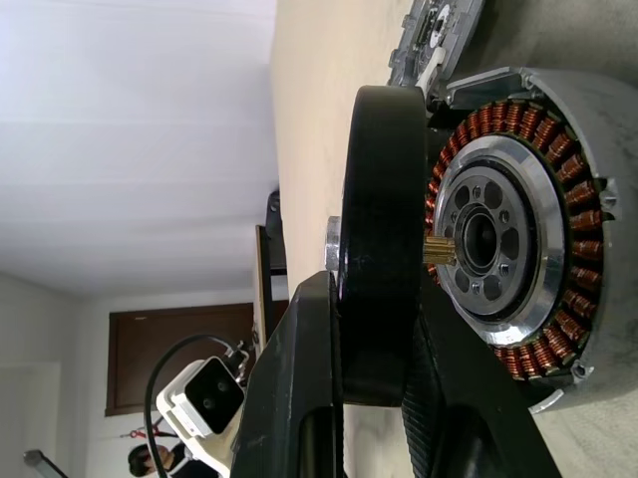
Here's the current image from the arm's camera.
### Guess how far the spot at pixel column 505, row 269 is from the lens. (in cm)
The spot at pixel column 505, row 269 has a depth from the camera of 12.2 cm.

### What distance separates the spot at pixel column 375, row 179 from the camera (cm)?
In camera coordinates, the spot at pixel column 375, row 179 has a depth of 7.2 cm.

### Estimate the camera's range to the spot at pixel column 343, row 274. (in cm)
Measured from the camera, the spot at pixel column 343, row 274 is 7.0 cm away.

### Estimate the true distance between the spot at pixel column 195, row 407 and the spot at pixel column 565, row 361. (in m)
The distance from the spot at pixel column 195, row 407 to the spot at pixel column 565, row 361 is 0.240 m.

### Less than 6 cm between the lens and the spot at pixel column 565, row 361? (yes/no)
No

